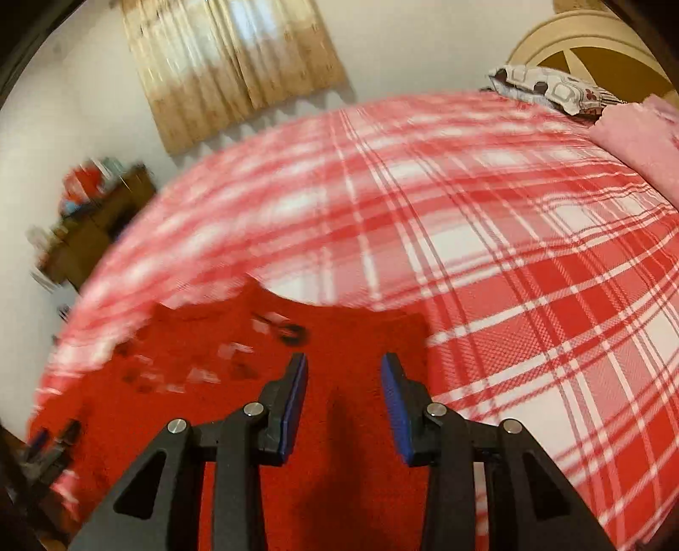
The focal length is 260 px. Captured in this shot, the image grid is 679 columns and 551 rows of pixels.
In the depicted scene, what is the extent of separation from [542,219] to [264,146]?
31.53 inches

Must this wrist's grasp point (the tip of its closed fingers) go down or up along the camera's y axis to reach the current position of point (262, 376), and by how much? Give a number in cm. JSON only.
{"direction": "down", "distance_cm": 2.4}

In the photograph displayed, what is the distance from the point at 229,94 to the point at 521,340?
2.09 meters

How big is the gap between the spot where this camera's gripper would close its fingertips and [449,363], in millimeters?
71

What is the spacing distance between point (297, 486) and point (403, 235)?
22.4cm

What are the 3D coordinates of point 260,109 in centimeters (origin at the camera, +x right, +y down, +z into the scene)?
(-59.1, -133.5, 149.2)

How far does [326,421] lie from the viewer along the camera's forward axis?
5.65 inches

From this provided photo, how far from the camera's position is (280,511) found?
0.352 ft

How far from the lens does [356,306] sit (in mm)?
204

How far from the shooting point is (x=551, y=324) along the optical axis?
0.462 feet

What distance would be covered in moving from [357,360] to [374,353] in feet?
0.04

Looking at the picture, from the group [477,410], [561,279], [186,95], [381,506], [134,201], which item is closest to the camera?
[381,506]

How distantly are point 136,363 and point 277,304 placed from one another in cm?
19.1

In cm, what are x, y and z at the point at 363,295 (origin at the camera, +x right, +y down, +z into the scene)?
(1.8, 0.2, 21.0)

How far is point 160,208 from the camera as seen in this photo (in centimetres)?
65.5

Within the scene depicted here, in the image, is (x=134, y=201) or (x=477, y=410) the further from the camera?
(x=134, y=201)

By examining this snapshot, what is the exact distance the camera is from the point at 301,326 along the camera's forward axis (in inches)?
7.90

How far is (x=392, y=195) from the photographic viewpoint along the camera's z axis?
294 millimetres

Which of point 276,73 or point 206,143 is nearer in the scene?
point 276,73

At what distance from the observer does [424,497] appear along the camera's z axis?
3.85 inches

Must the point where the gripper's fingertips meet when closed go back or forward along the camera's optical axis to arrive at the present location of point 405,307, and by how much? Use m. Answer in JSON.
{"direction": "forward", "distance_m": 0.060}

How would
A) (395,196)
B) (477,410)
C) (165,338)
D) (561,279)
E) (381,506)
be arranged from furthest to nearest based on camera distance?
(395,196), (165,338), (561,279), (477,410), (381,506)

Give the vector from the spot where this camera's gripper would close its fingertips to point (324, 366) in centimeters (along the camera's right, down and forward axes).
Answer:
(-1.3, 1.3, 4.2)

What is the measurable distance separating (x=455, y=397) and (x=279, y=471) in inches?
4.50

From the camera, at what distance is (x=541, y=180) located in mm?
252

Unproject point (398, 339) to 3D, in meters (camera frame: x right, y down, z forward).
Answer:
(0.038, 0.031, 0.170)

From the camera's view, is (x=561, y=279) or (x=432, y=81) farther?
(x=432, y=81)
